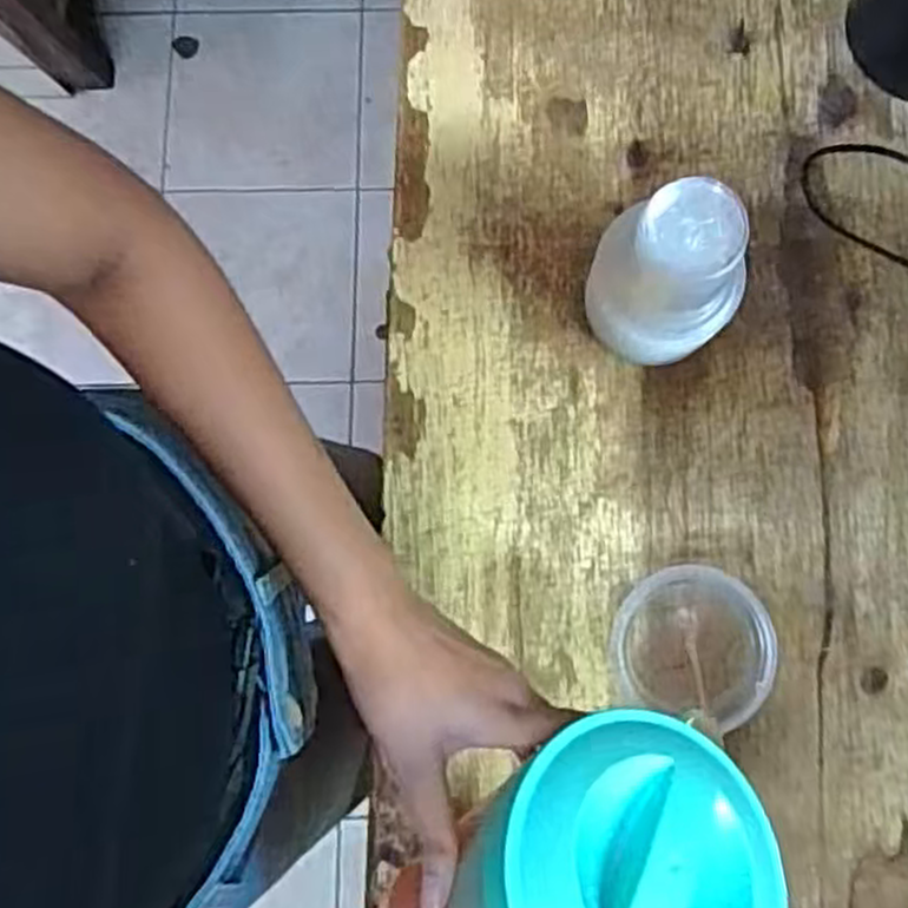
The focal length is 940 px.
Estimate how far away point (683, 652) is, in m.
0.521
